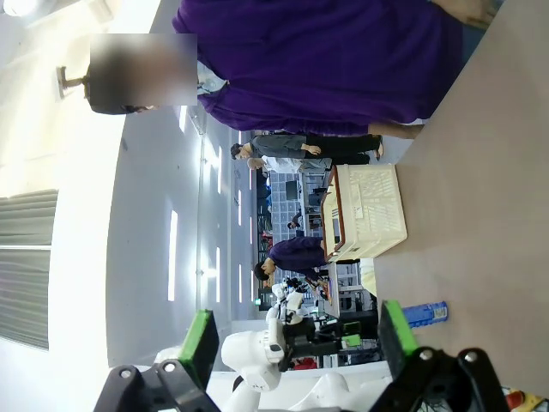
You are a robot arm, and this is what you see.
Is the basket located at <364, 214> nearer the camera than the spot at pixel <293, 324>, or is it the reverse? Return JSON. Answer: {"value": "spot at pixel <293, 324>"}
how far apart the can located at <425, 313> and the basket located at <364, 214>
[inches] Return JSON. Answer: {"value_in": 14.2}
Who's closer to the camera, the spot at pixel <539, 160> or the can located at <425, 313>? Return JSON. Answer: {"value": "spot at pixel <539, 160>"}
